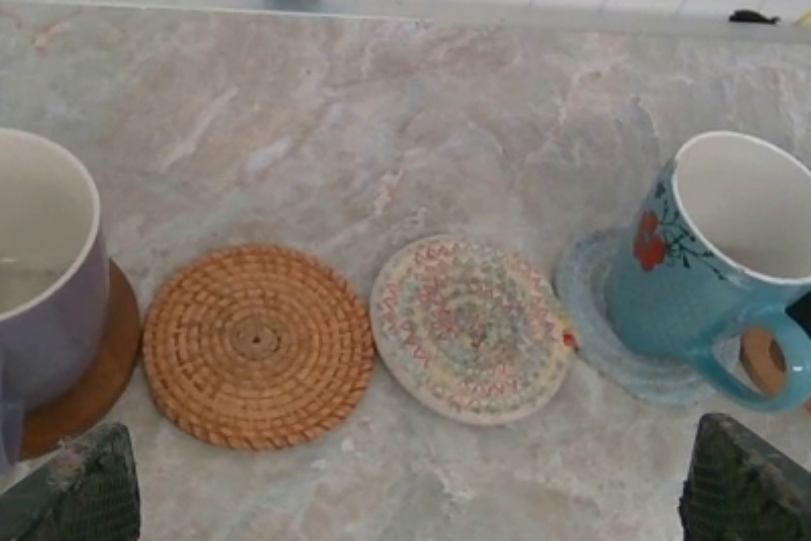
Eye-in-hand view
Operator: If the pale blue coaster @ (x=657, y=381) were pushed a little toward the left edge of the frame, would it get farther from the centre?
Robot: No.
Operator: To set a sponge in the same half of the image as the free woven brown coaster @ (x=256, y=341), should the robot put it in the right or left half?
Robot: Left.
